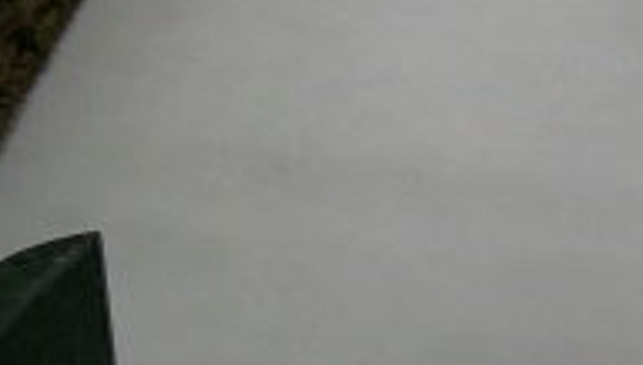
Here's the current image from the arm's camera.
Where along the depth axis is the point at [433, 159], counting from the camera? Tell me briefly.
About 22.1 cm.

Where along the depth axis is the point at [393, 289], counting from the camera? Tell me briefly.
Roughly 19.0 cm.

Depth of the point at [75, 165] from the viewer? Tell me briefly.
Depth: 21.5 cm.

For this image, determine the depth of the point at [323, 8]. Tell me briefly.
Approximately 26.8 cm.

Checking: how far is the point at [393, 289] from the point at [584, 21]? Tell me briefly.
Somewhere around 14.2 cm.

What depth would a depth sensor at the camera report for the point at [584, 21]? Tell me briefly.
Roughly 26.8 cm from the viewpoint.

